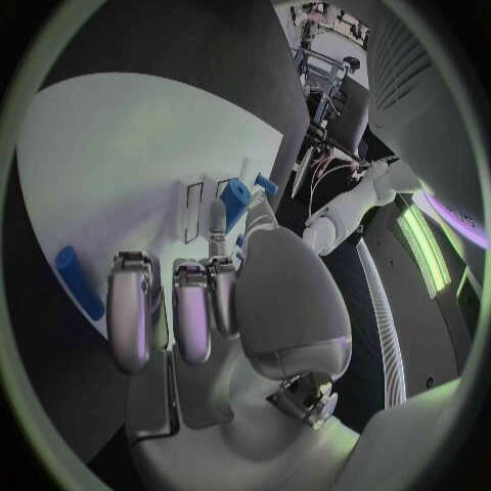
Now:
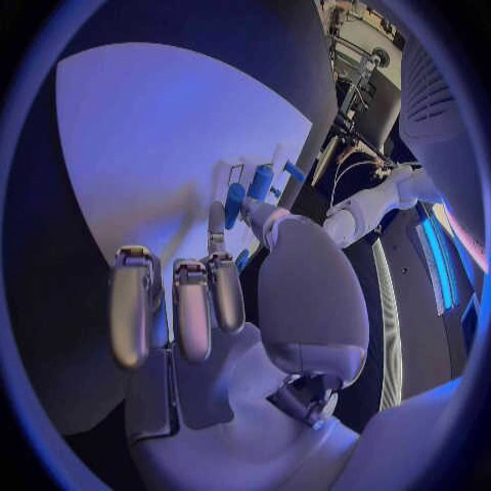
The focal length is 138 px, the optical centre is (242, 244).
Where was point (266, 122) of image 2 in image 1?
[228, 135]
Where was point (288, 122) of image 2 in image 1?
[255, 134]
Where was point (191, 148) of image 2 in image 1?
[144, 170]
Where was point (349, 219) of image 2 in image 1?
[328, 225]
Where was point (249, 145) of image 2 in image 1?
[210, 161]
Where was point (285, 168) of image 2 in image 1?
[257, 181]
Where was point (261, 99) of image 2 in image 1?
[219, 112]
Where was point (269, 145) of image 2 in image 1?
[235, 160]
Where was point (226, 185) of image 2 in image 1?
[187, 205]
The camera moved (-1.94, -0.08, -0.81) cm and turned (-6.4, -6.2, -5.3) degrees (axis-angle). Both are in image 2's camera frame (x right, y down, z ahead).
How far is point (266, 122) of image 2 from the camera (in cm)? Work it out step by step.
In image 1: (228, 135)
Lens distortion: too large to triangulate
Depth by eye ≈ 13.5 cm
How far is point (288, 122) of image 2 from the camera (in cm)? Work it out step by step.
In image 1: (255, 134)
Lens distortion: too large to triangulate
Depth by eye ≈ 17.2 cm
